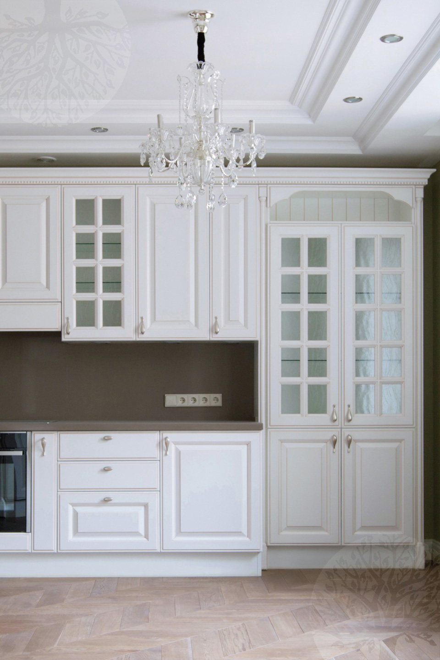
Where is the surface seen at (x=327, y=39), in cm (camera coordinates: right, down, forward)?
(47, -127, 255)

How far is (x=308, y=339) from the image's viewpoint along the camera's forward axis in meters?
3.65

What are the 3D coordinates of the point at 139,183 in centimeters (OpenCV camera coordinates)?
(-50, -91, 364)

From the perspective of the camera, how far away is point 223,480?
11.5ft

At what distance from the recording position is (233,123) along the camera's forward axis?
3432 millimetres

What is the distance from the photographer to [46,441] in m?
3.52

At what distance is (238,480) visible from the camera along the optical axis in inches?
139

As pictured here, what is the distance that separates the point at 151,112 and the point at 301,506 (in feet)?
8.28

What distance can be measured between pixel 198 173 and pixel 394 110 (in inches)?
56.1

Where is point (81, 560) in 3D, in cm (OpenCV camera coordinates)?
(-83, 139, 353)

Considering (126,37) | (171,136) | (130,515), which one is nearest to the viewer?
(126,37)

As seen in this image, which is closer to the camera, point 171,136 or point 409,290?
point 171,136

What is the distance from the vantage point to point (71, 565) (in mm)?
3529

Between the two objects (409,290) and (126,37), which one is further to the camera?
(409,290)

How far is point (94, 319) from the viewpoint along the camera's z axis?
362 cm

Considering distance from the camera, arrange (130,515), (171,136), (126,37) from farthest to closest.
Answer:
(130,515), (171,136), (126,37)

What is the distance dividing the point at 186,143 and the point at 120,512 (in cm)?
226

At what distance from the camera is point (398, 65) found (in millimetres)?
2666

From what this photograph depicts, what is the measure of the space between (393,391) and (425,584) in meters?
1.11

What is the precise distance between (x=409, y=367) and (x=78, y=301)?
2111 millimetres

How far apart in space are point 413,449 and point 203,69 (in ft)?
8.47

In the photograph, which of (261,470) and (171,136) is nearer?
(171,136)

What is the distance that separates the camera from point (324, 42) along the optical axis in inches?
102
